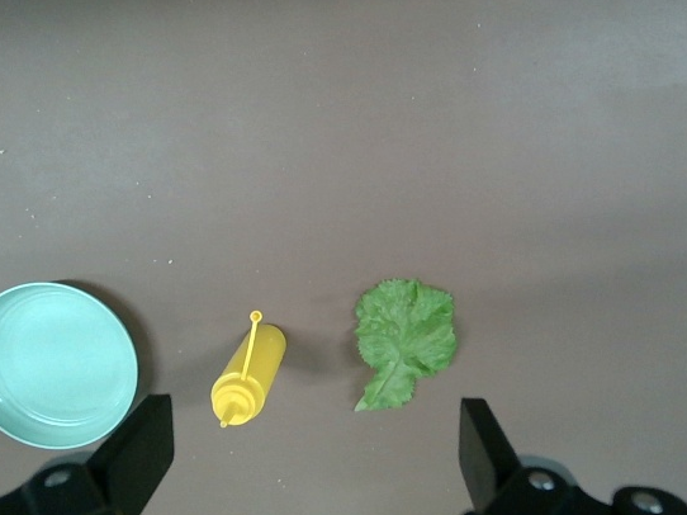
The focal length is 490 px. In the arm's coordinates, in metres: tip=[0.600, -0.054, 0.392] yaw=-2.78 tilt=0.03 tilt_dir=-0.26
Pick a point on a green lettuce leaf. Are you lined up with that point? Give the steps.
Green lettuce leaf: pixel (407, 341)
Going straight down, the gripper lands at: (349, 249)
Error right in the image ≈ 0.064 m
Error up in the image ≈ -0.104 m
Image right, in the arm's axes = (cos(yaw), sin(yaw)) = (cos(-2.78), sin(-2.78)) = (-0.935, -0.354)
Image up, in the arm's axes = (-sin(yaw), cos(yaw)) = (0.354, -0.935)
Move = error right · image right + error up · image up = 0.064 · (-0.935, -0.354) + (-0.104) · (0.354, -0.935) = (-0.097, 0.075) m
Goal = tip + move = (0.600, -0.054) + (-0.097, 0.075) = (0.503, 0.021) m
Length of the move = √((-0.097)² + 0.075²) = 0.123 m
Lined up (within 0.02 m)? 0.123 ≥ 0.02, so no
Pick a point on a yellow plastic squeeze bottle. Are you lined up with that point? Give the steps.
Yellow plastic squeeze bottle: pixel (241, 390)
Going straight down, the gripper lands at: (349, 249)
Error right in the image ≈ -0.091 m
Error up in the image ≈ -0.101 m
Image right, in the arm's axes = (cos(yaw), sin(yaw)) = (cos(-2.78), sin(-2.78)) = (-0.935, -0.354)
Image up, in the arm's axes = (-sin(yaw), cos(yaw)) = (0.354, -0.935)
Move = error right · image right + error up · image up = -0.091 · (-0.935, -0.354) + (-0.101) · (0.354, -0.935) = (0.049, 0.127) m
Goal = tip + move = (0.600, -0.054) + (0.049, 0.127) = (0.649, 0.073) m
Length of the move = √(0.049² + 0.127²) = 0.136 m
Lined up (within 0.02 m)? 0.136 ≥ 0.02, so no
